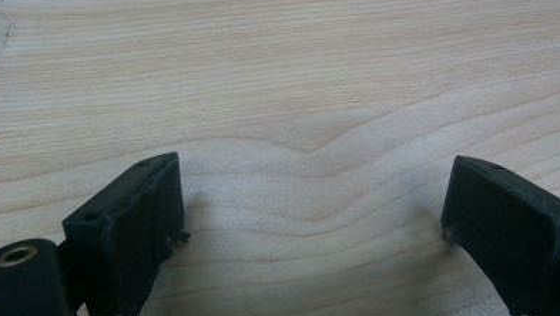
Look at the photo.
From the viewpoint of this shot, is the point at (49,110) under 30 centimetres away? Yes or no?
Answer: yes
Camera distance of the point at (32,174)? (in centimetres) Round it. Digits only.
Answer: 11
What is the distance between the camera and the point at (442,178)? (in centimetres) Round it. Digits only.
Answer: 11
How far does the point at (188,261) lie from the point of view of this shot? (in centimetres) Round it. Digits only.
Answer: 10
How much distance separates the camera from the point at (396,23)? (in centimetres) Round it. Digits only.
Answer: 14
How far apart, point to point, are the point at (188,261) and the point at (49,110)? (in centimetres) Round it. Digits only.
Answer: 8
